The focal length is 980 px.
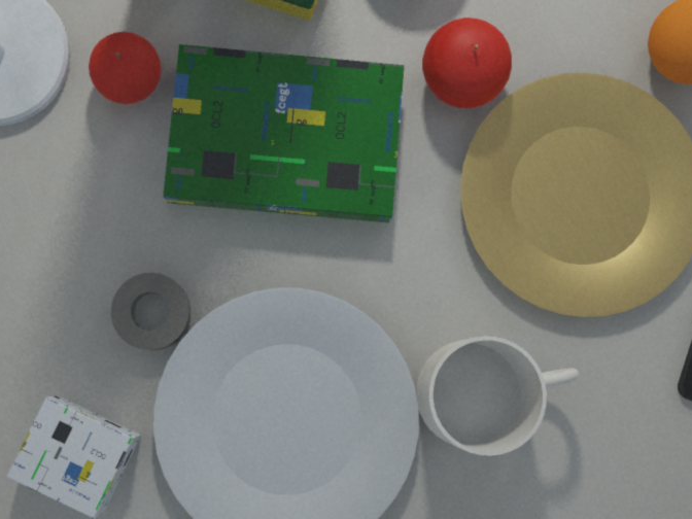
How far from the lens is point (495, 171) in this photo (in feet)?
2.793

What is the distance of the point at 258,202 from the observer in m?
0.816

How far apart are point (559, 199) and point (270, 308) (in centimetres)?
26.8

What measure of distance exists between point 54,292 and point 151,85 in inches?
7.62

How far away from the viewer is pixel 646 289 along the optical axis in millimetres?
843

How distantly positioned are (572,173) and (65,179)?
1.439 ft

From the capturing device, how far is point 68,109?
0.849 metres

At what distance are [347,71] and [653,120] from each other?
0.888ft

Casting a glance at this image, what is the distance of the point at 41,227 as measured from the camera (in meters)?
0.836

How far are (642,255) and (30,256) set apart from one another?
1.717 ft

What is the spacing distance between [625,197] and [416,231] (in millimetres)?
185

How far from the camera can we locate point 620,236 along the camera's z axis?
856 mm

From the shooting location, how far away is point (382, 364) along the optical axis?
0.823 m

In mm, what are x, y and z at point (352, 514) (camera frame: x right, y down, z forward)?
(5, 209, 807)

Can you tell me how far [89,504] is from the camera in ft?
2.527

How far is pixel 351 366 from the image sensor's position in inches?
32.63

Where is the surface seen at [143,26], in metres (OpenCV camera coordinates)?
(-0.178, -0.205, 0.861)

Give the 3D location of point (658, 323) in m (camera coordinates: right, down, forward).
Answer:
(0.269, 0.055, 0.853)
